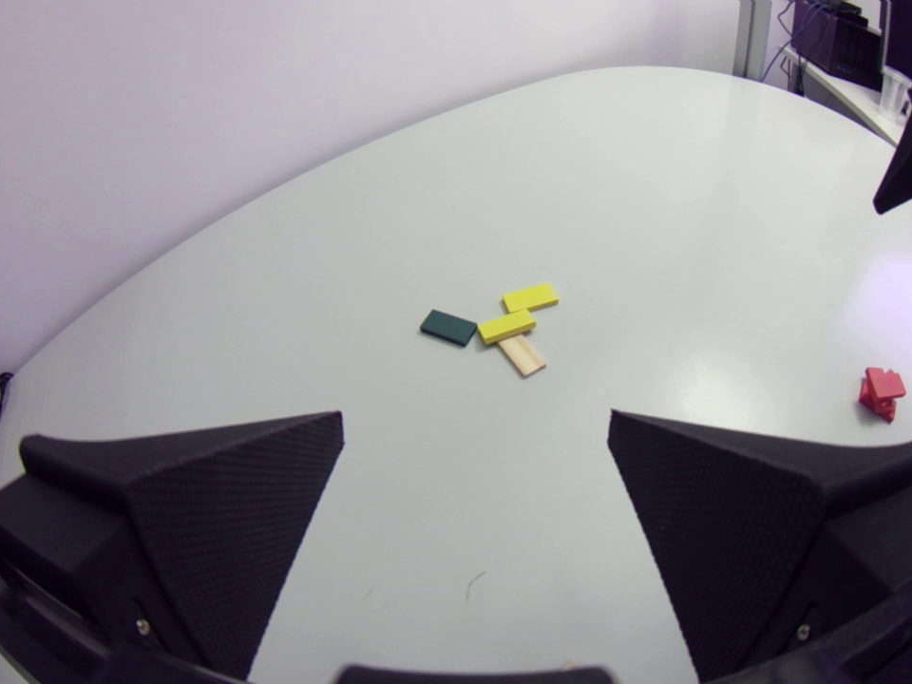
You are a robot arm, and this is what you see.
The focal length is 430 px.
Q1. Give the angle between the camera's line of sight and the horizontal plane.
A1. roughly 52°

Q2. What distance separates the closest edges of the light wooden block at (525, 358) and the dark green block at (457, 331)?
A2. roughly 0.025m

